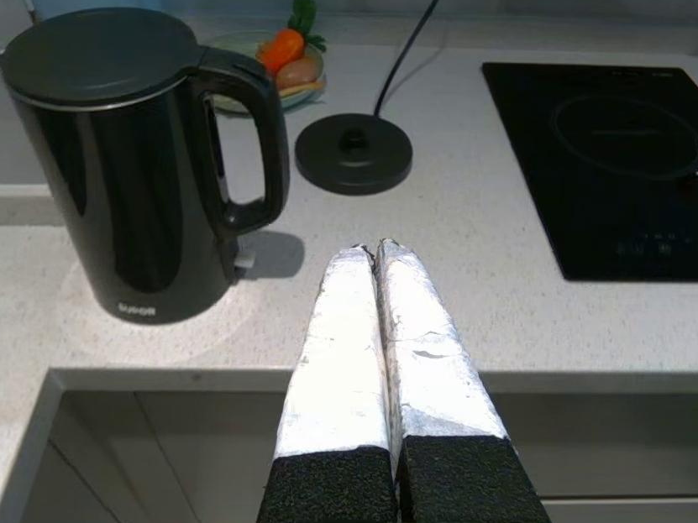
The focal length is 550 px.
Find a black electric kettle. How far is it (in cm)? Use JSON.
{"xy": [111, 75], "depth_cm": 33.9}
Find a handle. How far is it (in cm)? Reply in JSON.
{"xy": [231, 75], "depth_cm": 35.7}
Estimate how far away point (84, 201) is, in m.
0.388
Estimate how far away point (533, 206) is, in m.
0.616
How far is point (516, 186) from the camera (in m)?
0.638
